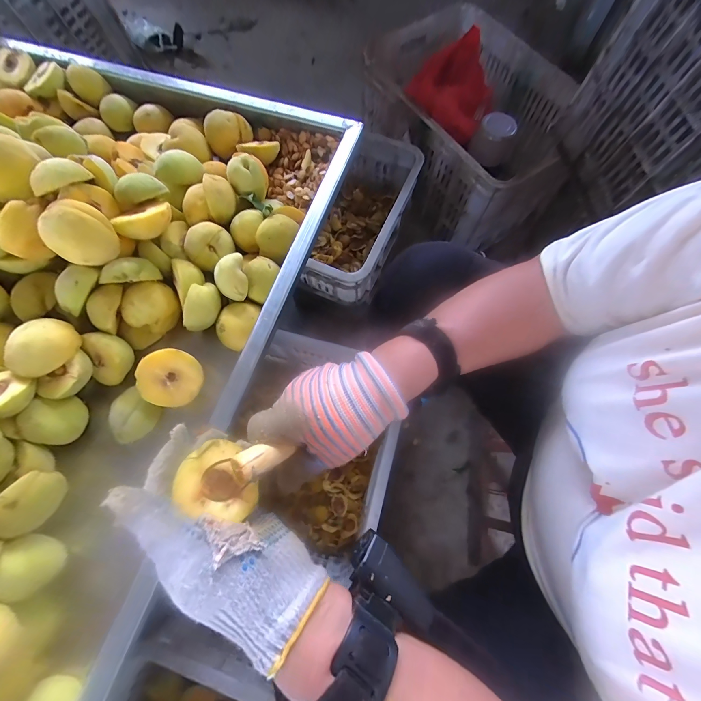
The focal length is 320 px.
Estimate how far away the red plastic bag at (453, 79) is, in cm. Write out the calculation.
Opposite edges: (478, 27), (411, 101)
True span ≈ 21.8 cm
Span in the image = sqrt((478 - 411)^2 + (101 - 27)^2) = 100 px
Depth = focal length * true span / span in the image = 320 * 21.8 / 100 = 69.8 cm
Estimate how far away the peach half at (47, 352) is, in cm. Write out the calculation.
Opposite edges: (4, 346), (80, 346)
True span ≈ 8.1 cm
Span in the image = 80 - 4 = 76 px
Depth = focal length * true span / span in the image = 320 * 8.1 / 76 = 34.1 cm
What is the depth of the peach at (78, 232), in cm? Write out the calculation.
Opposite edges: (38, 233), (116, 233)
True span ≈ 8.3 cm
Span in the image = 116 - 38 = 78 px
Depth = focal length * true span / span in the image = 320 * 8.3 / 78 = 34.1 cm
